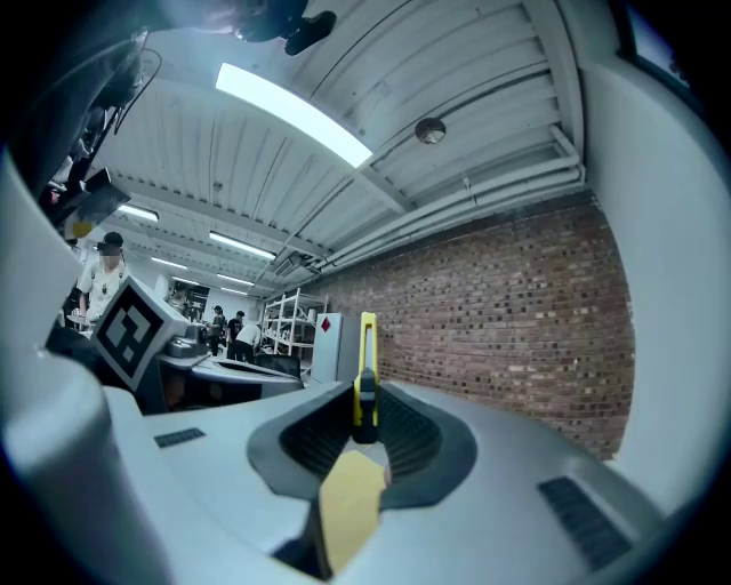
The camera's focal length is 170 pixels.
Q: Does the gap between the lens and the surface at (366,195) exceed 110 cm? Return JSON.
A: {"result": true}
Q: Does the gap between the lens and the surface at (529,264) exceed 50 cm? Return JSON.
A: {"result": true}
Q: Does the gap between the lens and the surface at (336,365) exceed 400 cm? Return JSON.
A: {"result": false}
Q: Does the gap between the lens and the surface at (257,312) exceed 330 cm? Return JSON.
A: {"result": true}
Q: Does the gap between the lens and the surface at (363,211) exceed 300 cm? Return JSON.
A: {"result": false}
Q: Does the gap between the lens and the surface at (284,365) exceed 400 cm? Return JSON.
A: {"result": false}
